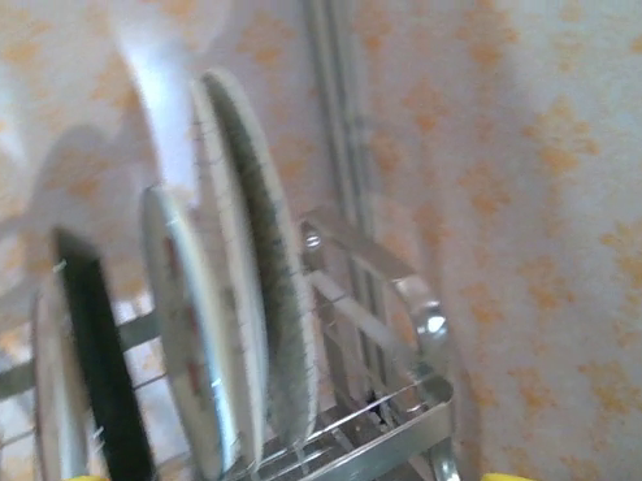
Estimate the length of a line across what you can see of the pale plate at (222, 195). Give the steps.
Physical span ~ 19.8 cm
Edges: (203, 87), (263, 445)
Span in pixels = sqrt((263 - 203)**2 + (445 - 87)**2) = 363 px
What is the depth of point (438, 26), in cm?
39.3
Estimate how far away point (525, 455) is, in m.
0.546
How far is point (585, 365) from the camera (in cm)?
40.9
